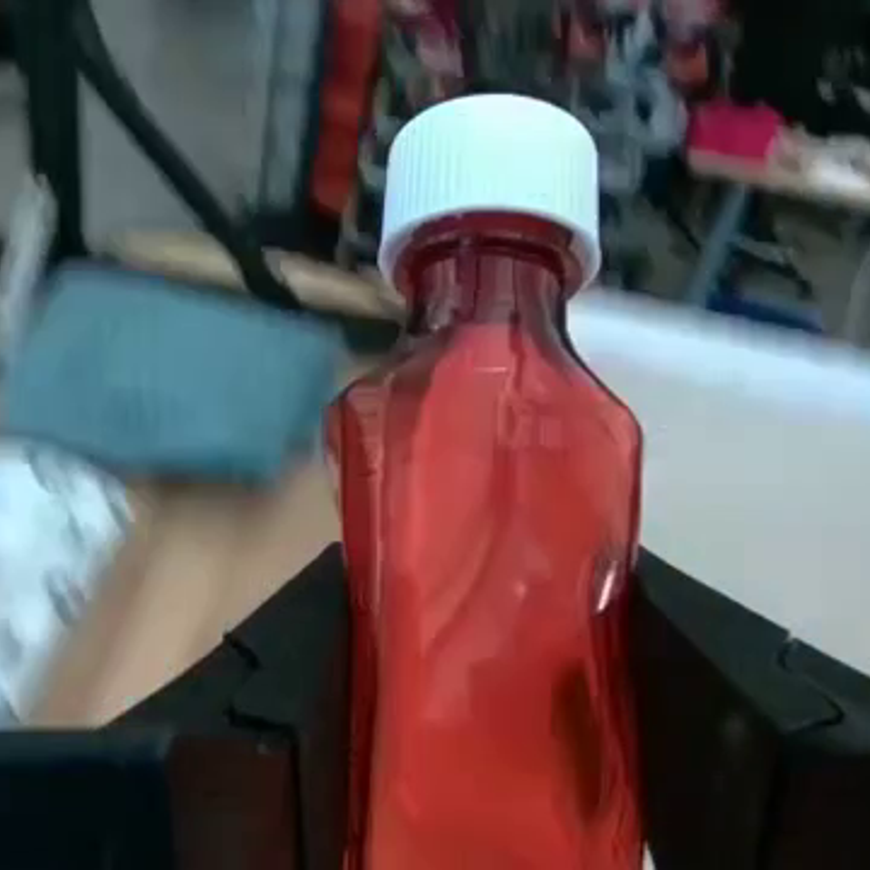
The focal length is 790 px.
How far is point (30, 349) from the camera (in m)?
0.55
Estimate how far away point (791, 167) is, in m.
2.00
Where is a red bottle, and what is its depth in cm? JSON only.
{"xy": [486, 484], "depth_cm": 8.3}
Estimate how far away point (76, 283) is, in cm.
61.3
